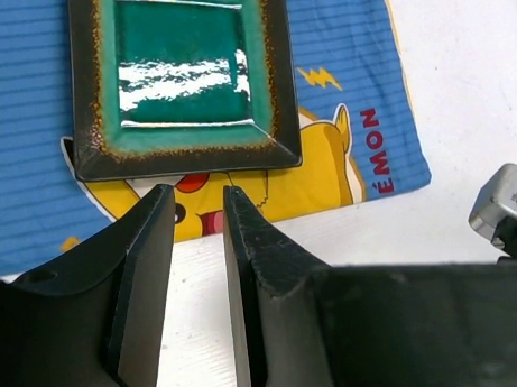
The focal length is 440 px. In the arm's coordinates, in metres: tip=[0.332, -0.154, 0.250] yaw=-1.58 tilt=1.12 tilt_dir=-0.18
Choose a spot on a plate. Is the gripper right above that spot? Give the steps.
Plate: pixel (182, 72)
Going straight down, the gripper lands at: (115, 219)
Offset right in the image ~ 0.054 m
Offset up in the image ~ 0.132 m
Image right, in the arm's axes = (cos(yaw), sin(yaw)) = (cos(-1.58), sin(-1.58)) = (-0.009, -1.000)
Image up, in the arm's axes = (-sin(yaw), cos(yaw)) = (1.000, -0.009)
Move = offset right * image right + offset up * image up = 0.054 * (-0.009, -1.000) + 0.132 * (1.000, -0.009) = (0.132, -0.055) m
New position = tip + move = (0.332, -0.154) + (0.132, -0.055) = (0.464, -0.209) m
Length of the move = sqrt(0.132**2 + (-0.055)**2) = 0.143 m
Lined up (within 0.02 m)? 0.143 >= 0.02, so no
